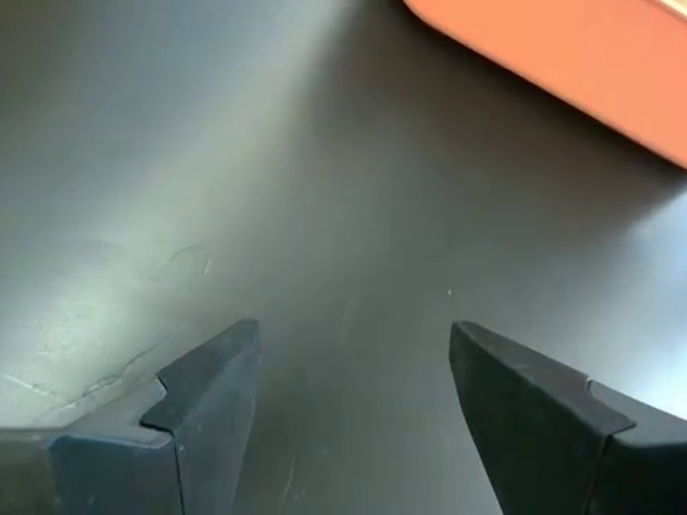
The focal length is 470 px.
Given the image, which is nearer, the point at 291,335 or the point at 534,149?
the point at 291,335

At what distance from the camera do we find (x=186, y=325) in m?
0.170

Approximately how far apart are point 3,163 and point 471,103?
0.214 metres

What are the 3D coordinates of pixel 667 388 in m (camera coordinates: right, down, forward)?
(0.158, 0.064, 0.235)

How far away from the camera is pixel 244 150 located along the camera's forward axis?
0.197m

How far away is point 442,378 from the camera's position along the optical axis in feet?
0.652

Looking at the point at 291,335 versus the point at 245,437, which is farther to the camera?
the point at 291,335

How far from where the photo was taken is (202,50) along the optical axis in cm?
20.5

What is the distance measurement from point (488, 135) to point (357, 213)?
88mm

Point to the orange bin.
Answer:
(594, 72)

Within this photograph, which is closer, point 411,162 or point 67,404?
point 67,404

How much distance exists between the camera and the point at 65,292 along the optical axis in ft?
0.524

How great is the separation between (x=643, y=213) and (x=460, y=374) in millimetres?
216

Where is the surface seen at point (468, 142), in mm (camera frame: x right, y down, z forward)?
(62, -58, 237)

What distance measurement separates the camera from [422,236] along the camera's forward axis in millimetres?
214

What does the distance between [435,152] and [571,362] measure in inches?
4.60

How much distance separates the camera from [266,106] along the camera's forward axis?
0.679 feet

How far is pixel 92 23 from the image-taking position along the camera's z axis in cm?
19.1
